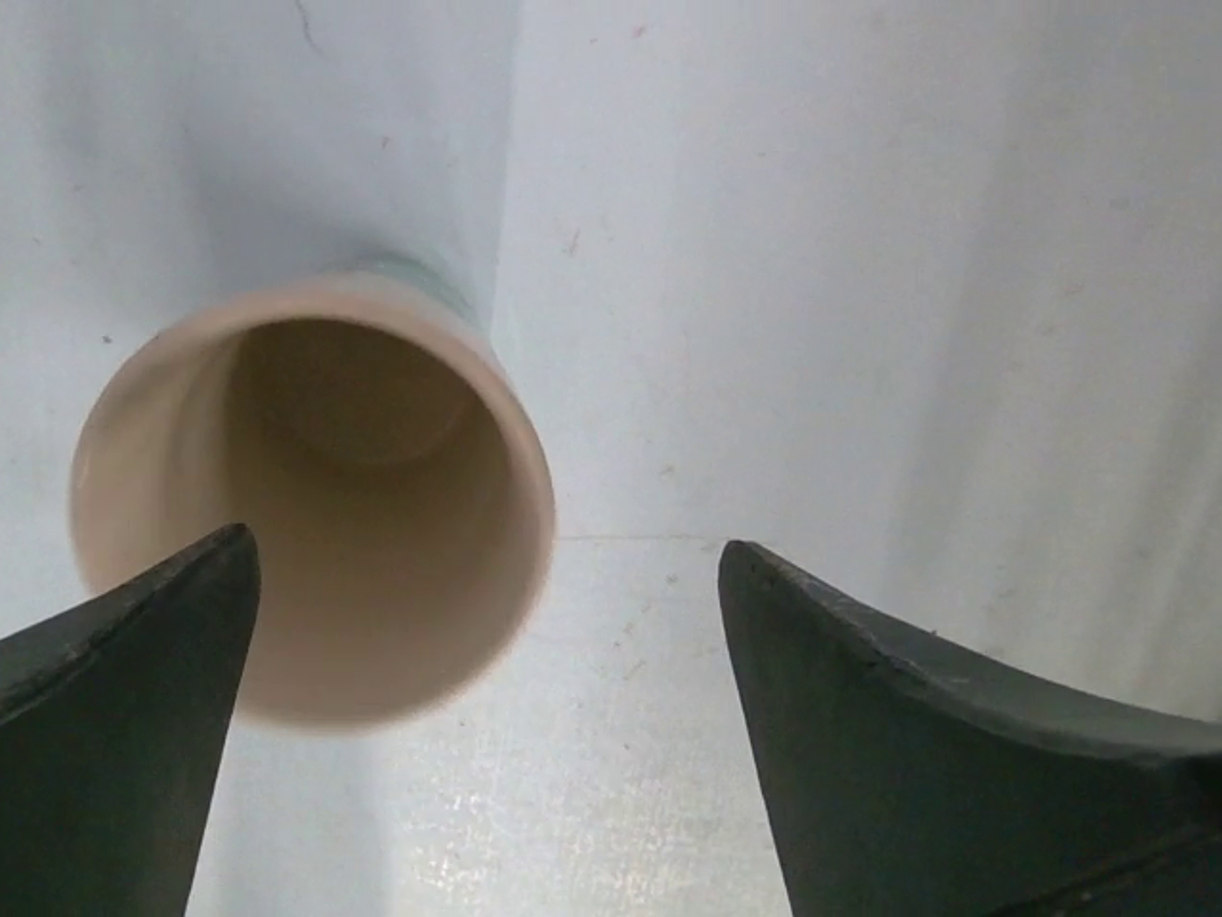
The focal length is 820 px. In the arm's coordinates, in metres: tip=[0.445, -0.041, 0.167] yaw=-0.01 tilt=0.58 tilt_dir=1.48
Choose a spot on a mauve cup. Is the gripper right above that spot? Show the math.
Mauve cup: at (314, 419)
Where the gripper would land: (469, 390)
Gap right in the picture: about -0.054 m
Gap up in the picture: about -0.010 m
Picture right, in the arm's axes = (cos(yaw), sin(yaw)) = (cos(-0.01), sin(-0.01)) = (1.000, -0.010)
Picture up, in the arm's axes = (-sin(yaw), cos(yaw)) = (0.010, 1.000)
Move = gap right * picture right + gap up * picture up = -0.054 * (1.000, -0.010) + (-0.010) * (0.010, 1.000) = (-0.054, -0.009) m
New position = tip + move = (0.445, -0.041) + (-0.054, -0.009) = (0.391, -0.050) m
Distance to move = sqrt((-0.054)^2 + (-0.009)^2) = 0.055 m
Lined up (within 0.02 m)? 0.055 >= 0.02, so no
